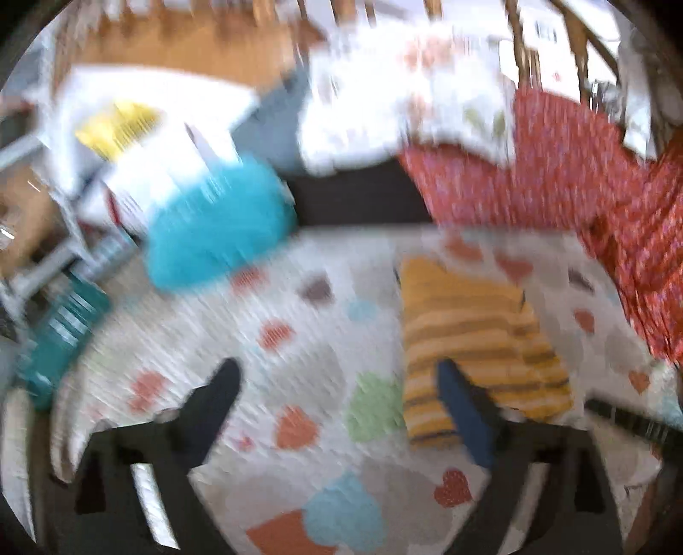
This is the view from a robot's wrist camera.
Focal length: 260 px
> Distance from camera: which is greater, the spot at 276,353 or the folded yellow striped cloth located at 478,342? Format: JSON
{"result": "spot at 276,353"}
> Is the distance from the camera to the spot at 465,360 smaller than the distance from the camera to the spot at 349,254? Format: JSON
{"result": true}
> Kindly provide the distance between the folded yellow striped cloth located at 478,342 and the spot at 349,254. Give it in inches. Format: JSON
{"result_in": 13.4}
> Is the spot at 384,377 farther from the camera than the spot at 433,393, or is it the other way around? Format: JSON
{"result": "spot at 384,377"}
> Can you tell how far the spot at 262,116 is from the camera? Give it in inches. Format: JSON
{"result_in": 21.3}
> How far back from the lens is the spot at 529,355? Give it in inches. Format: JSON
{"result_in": 9.6}
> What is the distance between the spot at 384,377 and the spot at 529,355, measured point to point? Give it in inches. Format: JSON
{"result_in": 7.3}
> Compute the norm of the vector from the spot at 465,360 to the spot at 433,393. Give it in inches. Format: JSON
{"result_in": 2.0}
